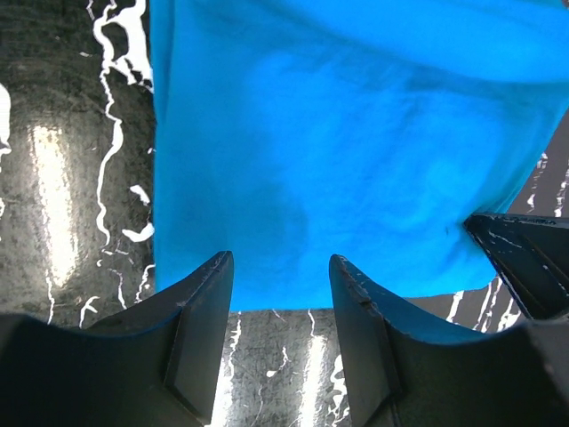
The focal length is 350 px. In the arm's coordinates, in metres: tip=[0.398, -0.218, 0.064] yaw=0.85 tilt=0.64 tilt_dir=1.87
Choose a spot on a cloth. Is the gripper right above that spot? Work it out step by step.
Cloth: pixel (348, 129)
Where the gripper would land: (257, 233)
Error right in the image ≈ 0.047 m
Error up in the image ≈ 0.052 m
Image right, in the arm's axes = (cos(yaw), sin(yaw)) = (cos(0.85), sin(0.85)) = (0.660, 0.751)
Image up, in the arm's axes = (-sin(yaw), cos(yaw)) = (-0.751, 0.660)
Move = error right × image right + error up × image up = 0.047 × (0.660, 0.751) + 0.052 × (-0.751, 0.660) = (-0.008, 0.070) m
Goal = tip + move = (0.398, -0.218) + (-0.008, 0.070) = (0.390, -0.148) m
Length of the move = √((-0.008)² + 0.070²) = 0.070 m
Lined up (within 0.02 m)? 0.070 ≥ 0.02, so no
